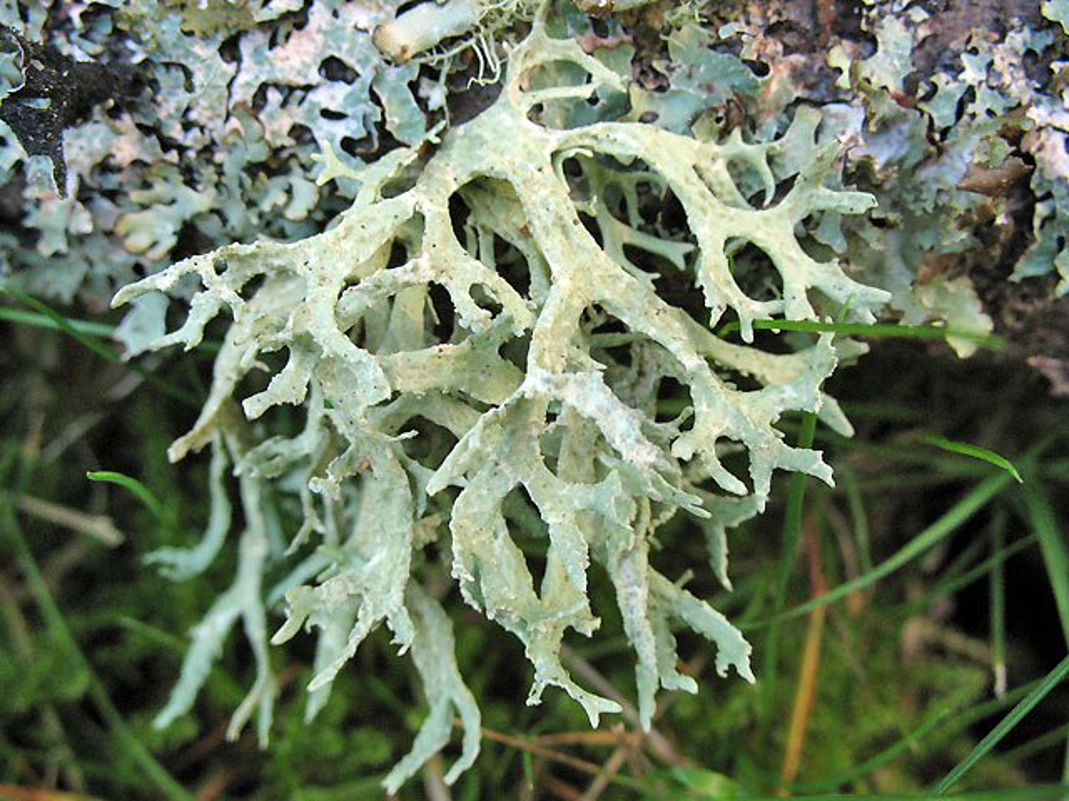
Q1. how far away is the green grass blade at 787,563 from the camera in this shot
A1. Maybe 124 mm.

